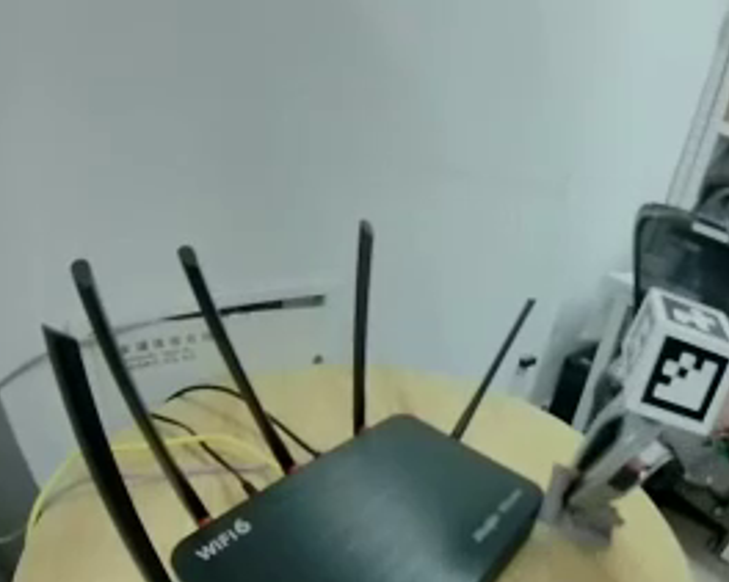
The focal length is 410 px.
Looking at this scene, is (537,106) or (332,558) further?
(537,106)

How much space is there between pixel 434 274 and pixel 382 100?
0.940 ft

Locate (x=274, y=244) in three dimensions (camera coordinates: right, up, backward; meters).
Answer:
(-0.110, 0.058, -0.558)

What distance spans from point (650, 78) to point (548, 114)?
1.768 ft

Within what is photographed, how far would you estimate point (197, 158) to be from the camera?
1.587 feet

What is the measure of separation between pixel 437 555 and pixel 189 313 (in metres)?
0.40

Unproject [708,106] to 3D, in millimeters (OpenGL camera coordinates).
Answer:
(1258, 867, -1327)

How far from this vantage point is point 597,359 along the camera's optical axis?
1279 mm

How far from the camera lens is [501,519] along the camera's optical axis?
271mm

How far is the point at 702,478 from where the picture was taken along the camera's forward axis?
0.22m

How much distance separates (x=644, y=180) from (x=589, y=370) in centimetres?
71.1

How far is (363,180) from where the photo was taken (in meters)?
0.60

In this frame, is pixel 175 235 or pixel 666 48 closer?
pixel 175 235

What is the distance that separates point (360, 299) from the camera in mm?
356

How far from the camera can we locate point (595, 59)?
807 mm

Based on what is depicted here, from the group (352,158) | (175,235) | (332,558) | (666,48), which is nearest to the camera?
(332,558)

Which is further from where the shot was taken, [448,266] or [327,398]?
[448,266]

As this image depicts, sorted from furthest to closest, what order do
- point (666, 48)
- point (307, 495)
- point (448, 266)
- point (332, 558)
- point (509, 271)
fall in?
point (666, 48), point (509, 271), point (448, 266), point (307, 495), point (332, 558)

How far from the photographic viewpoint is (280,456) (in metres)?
0.33

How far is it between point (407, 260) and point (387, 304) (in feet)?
0.25

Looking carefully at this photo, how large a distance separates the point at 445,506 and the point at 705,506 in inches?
56.58

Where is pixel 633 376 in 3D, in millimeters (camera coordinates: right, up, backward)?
(176, -50, -235)

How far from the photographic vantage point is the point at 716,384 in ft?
0.65
